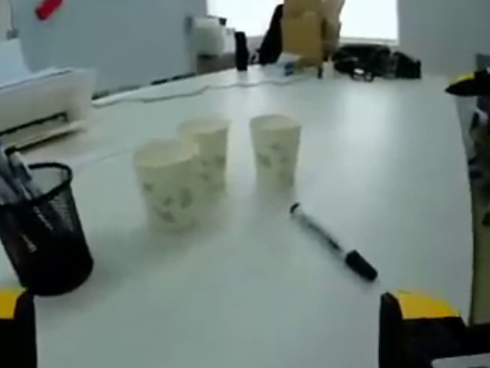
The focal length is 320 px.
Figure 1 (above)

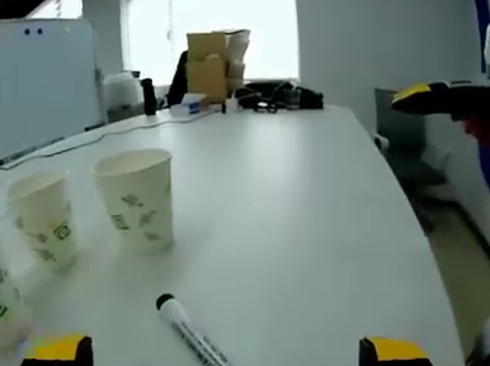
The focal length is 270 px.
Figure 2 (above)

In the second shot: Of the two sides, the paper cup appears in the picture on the left.
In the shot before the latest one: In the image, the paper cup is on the left.
